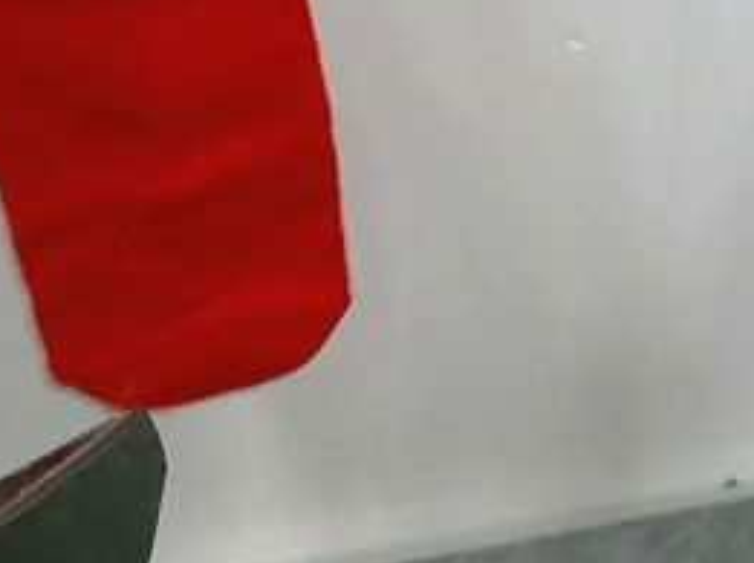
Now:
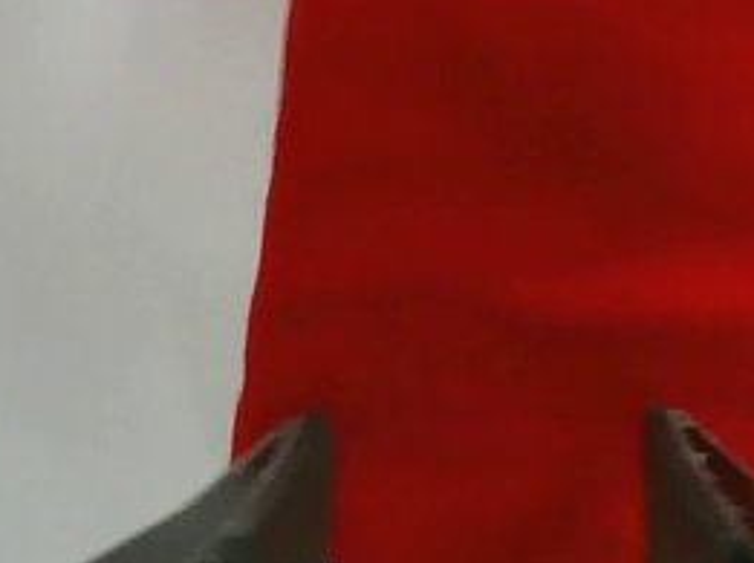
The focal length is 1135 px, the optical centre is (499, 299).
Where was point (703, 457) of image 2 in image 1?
on the gripper
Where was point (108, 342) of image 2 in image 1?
out of view
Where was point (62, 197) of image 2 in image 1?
out of view
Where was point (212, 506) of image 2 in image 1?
on the gripper
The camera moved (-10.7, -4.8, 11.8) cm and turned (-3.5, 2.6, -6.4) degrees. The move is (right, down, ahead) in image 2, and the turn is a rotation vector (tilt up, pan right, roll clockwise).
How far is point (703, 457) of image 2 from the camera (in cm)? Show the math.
In image 1: it moves with the camera, so can't triangulate
Depth ≈ 12.4 cm
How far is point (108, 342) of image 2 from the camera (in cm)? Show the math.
In image 1: out of view, so can't triangulate
Depth ≈ 27.1 cm
